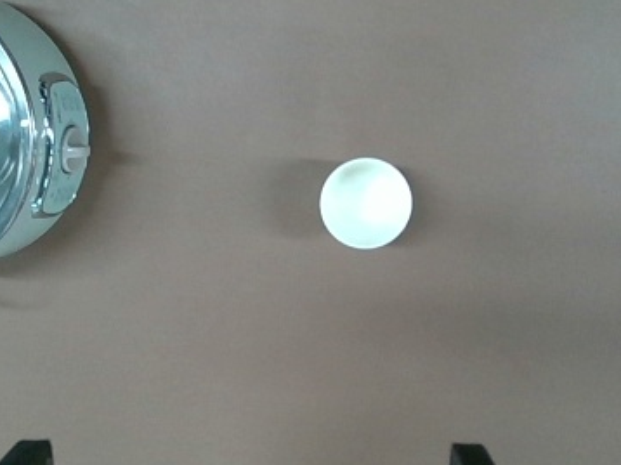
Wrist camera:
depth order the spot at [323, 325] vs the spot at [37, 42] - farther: the spot at [323, 325]
